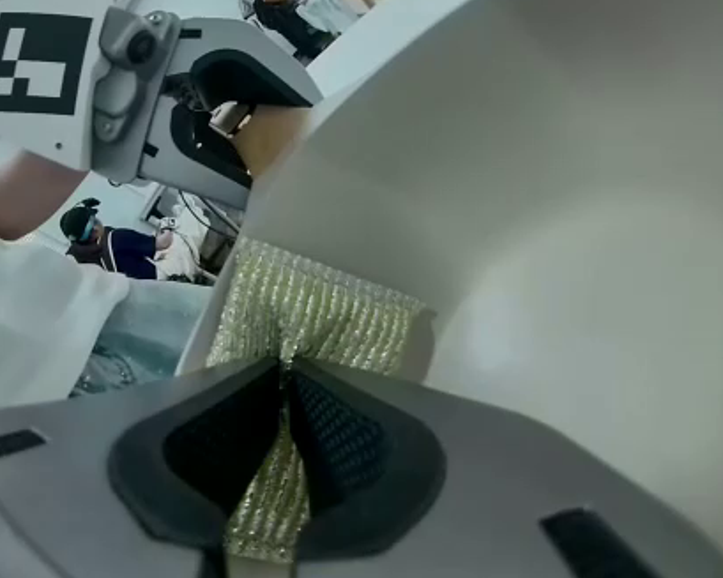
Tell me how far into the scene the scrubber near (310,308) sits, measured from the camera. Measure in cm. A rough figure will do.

13cm

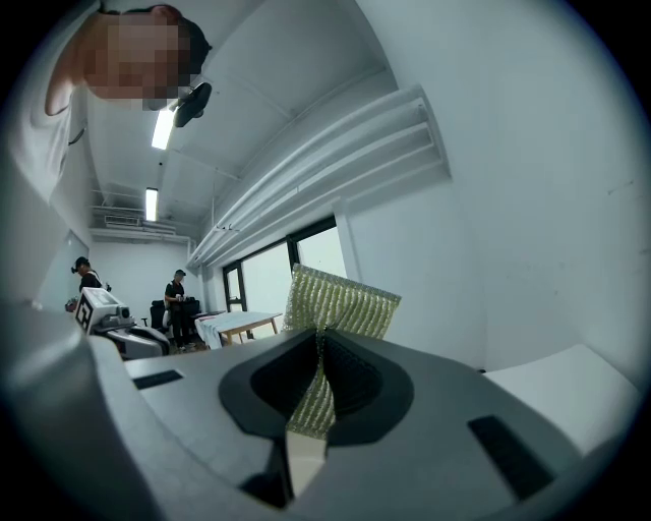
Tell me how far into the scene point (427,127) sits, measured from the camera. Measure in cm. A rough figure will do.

83cm

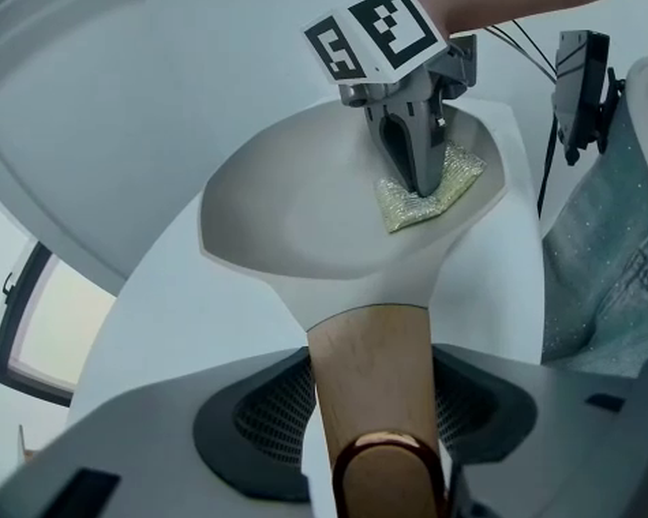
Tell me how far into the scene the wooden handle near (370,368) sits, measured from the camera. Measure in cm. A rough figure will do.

7cm

